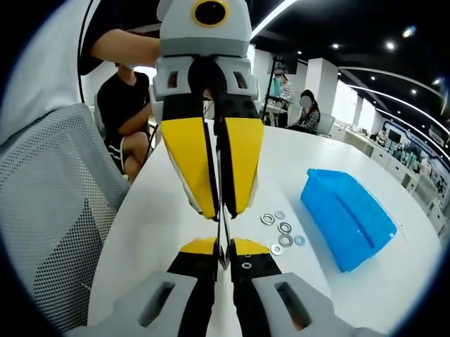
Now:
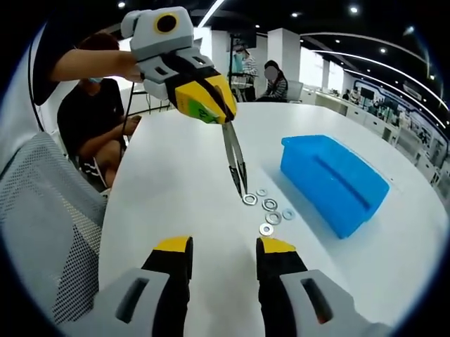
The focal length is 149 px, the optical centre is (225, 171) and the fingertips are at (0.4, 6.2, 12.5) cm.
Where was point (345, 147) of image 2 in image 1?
[363, 187]
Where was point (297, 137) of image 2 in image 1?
[321, 170]
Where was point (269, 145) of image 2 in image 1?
[294, 173]
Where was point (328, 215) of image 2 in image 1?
[334, 248]
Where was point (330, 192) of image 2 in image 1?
[341, 225]
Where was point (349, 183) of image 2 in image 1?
[360, 221]
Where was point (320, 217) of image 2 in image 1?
[327, 249]
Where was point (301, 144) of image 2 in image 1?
[324, 178]
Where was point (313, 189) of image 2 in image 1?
[327, 221]
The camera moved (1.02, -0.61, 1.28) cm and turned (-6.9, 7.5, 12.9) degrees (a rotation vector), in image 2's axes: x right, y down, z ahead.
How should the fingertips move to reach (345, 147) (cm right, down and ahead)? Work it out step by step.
In image 1: (363, 187)
Lens distortion: too large to triangulate
Estimated depth ≈ 19.6 cm
Right of the camera ≈ 21.1 cm
Down from the camera ≈ -4.1 cm
From the fingertips = (right, down, depth) - fingertips = (21.1, -4.1, 19.6) - (0.4, 6.2, 12.5) = (20.7, -10.3, 7.1) cm
Would closing now pinch that exact spot? no
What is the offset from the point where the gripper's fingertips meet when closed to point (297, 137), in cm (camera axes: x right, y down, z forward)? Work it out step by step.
In image 1: (321, 170)
Lens distortion: too large to triangulate
Estimated depth ≈ 21.5 cm
Right of the camera ≈ 11.4 cm
Down from the camera ≈ -5.4 cm
From the fingertips = (right, down, depth) - fingertips = (11.4, -5.4, 21.5) - (0.4, 6.2, 12.5) = (11.0, -11.6, 9.0) cm
Would closing now pinch that exact spot? no
